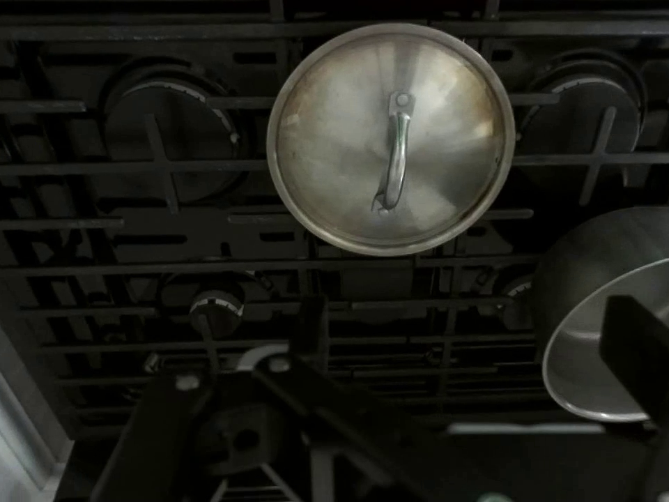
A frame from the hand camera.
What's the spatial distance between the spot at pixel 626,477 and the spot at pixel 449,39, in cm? 32.0 cm
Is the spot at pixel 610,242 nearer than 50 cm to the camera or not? yes
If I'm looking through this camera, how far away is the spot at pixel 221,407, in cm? 11.0 cm
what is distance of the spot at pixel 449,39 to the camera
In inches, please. 13.5 in
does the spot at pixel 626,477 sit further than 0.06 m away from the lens yes
